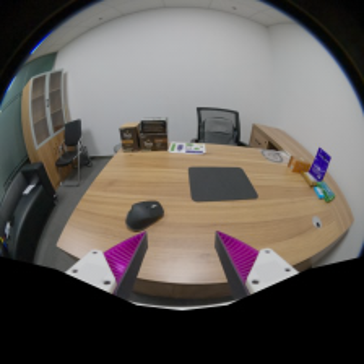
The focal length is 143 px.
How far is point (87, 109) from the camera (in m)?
1.652
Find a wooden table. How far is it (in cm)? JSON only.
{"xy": [195, 220], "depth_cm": 40.6}
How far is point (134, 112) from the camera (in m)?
1.736
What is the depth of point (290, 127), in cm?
125.0
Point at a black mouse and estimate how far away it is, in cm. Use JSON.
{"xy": [145, 213], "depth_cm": 37.1}
